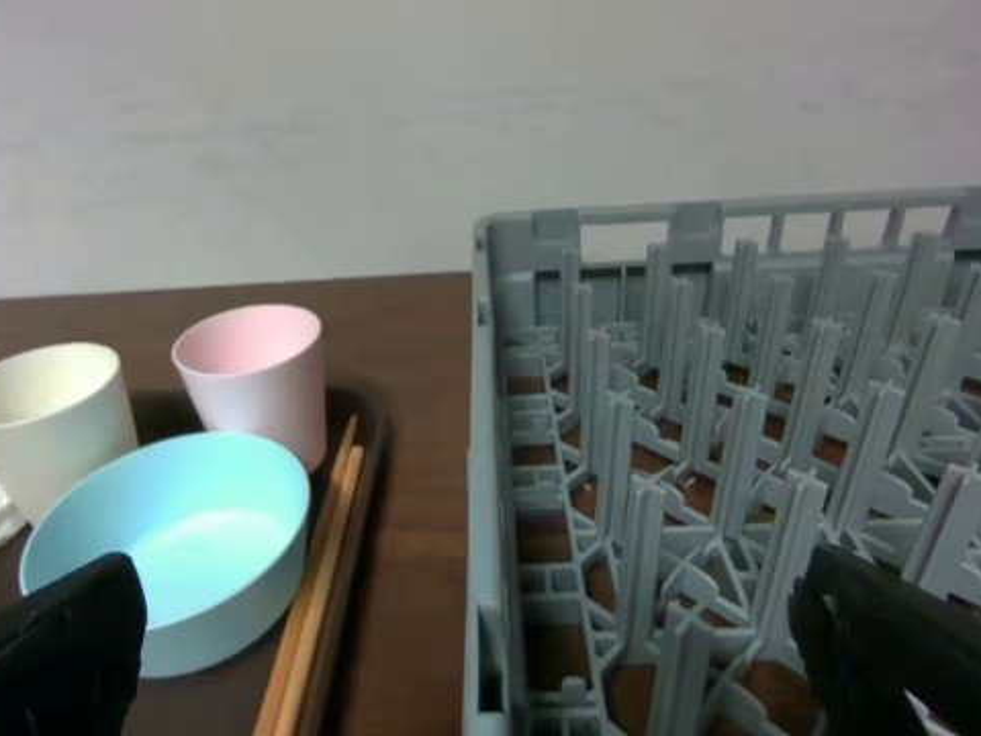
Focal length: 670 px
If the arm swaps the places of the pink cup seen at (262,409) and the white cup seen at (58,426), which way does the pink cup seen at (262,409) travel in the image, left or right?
left
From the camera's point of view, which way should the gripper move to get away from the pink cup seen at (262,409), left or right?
right
